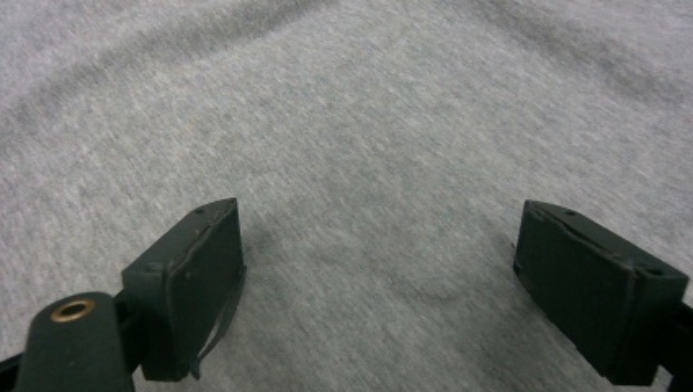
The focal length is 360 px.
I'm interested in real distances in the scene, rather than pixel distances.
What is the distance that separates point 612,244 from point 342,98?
0.092 metres

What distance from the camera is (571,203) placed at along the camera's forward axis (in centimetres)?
10.8

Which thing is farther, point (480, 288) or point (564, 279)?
point (480, 288)

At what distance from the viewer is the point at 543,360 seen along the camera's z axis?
8.9cm

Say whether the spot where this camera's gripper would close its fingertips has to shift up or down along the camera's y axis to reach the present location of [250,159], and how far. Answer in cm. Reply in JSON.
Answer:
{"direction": "up", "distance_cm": 1.9}

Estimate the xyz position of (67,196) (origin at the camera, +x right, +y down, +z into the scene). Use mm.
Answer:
(-88, 0, 112)

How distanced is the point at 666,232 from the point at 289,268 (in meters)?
0.110

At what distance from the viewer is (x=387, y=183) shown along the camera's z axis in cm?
11.2

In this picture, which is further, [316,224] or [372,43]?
[372,43]

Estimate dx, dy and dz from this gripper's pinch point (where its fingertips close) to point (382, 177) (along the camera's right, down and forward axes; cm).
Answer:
(0.3, -1.2, 0.1)

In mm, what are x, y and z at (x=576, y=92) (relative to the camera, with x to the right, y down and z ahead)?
(84, -38, 129)

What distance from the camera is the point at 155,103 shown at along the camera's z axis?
12.9 centimetres

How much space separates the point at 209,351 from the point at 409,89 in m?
0.106

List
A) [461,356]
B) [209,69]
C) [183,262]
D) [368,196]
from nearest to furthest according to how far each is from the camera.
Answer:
1. [183,262]
2. [461,356]
3. [368,196]
4. [209,69]

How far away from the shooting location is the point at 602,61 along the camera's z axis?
0.130 m

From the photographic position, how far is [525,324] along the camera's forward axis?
0.093 metres

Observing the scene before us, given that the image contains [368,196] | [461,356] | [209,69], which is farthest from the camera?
[209,69]

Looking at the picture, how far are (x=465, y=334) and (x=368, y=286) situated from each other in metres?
0.028

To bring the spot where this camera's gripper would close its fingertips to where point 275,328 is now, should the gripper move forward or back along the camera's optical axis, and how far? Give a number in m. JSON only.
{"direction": "back", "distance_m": 0.019}

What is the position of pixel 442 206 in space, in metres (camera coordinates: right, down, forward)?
(0.029, 0.003, 0.109)

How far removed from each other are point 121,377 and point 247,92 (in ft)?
0.351

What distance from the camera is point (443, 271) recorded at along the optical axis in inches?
3.91

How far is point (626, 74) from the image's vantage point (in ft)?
0.420

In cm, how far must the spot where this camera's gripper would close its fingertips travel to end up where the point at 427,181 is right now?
2.0

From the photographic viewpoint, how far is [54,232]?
4.17 inches

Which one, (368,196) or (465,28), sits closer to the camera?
(368,196)

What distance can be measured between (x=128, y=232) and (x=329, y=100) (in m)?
0.078
